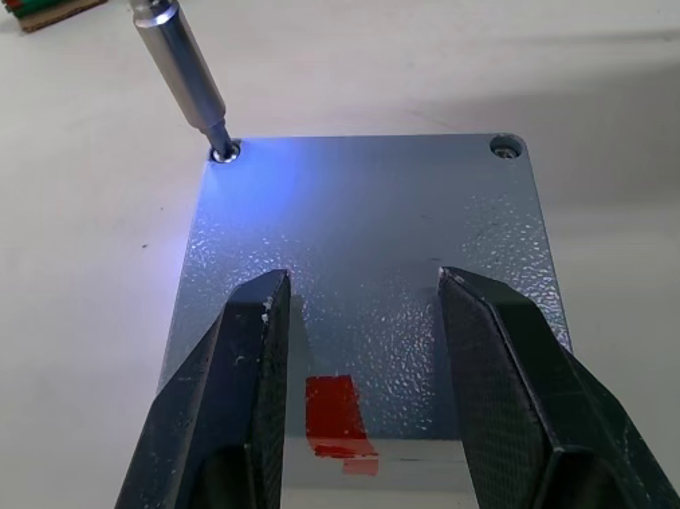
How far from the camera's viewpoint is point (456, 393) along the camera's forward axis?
90 mm

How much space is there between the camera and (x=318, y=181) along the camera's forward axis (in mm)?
118

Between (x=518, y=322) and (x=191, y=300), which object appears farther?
(x=191, y=300)

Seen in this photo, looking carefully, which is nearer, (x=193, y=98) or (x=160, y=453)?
(x=160, y=453)

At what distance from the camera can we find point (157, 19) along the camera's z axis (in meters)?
0.090

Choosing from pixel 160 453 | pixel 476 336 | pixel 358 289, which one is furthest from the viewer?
pixel 358 289

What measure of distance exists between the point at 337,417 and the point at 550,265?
0.166 feet

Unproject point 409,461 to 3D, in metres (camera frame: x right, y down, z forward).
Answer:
(0.013, 0.039, 0.101)

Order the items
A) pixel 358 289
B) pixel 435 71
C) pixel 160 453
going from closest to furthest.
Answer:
pixel 160 453 → pixel 358 289 → pixel 435 71

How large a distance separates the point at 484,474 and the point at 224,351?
0.041 metres

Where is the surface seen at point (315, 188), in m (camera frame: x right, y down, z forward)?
(-0.005, -0.015, 0.117)

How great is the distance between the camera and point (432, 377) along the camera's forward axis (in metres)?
0.093

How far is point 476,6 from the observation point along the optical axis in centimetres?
24.8

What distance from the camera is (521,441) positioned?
0.211 ft

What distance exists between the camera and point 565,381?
65 mm

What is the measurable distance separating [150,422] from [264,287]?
0.098 ft

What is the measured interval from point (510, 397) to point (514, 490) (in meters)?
0.012

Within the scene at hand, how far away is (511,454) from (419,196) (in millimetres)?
62

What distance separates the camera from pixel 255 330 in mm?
72

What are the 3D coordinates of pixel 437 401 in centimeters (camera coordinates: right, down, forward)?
(1.7, 2.5, 9.1)

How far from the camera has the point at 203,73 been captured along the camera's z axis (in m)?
0.105

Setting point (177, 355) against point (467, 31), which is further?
point (467, 31)
